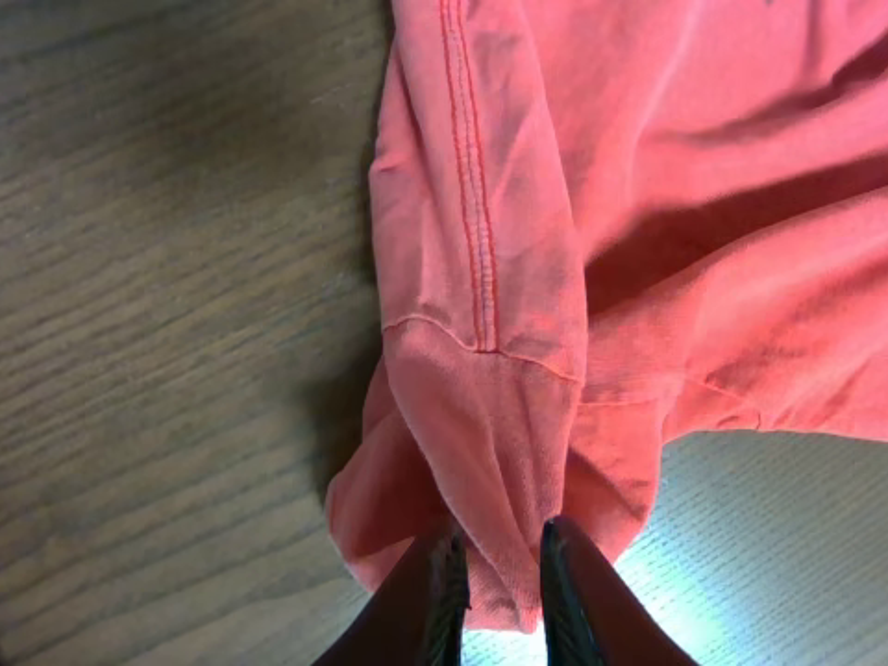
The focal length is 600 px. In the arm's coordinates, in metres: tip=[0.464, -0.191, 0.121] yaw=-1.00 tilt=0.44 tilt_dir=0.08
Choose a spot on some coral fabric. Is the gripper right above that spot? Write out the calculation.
Coral fabric: pixel (731, 202)
Spot straight below the gripper: (437, 424)
Error right in the picture ≈ 0.117 m
Error up in the picture ≈ 0.076 m
Picture right, in the arm's axes = (cos(yaw), sin(yaw)) = (cos(-1.00), sin(-1.00)) = (0.540, -0.841)
Picture up, in the arm's axes = (-sin(yaw), cos(yaw)) = (0.841, 0.540)
Move = error right × picture right + error up × picture up = 0.117 × (0.540, -0.841) + 0.076 × (0.841, 0.540) = (0.127, -0.057) m
New position = tip + move = (0.464, -0.191) + (0.127, -0.057) = (0.591, -0.248) m
Length of the move = √(0.127² + (-0.057)²) = 0.139 m
Lined up (within 0.02 m)? 0.139 ≥ 0.02, so no
